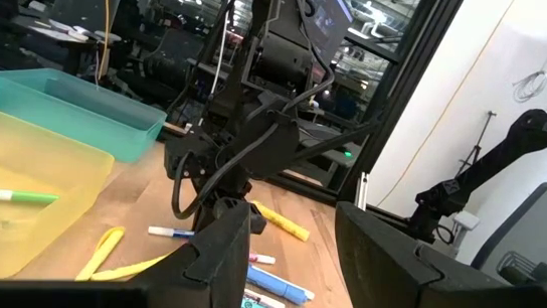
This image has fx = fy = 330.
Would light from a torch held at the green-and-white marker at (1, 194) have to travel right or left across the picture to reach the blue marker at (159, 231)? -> right
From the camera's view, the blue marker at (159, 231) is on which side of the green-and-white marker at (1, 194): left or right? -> right
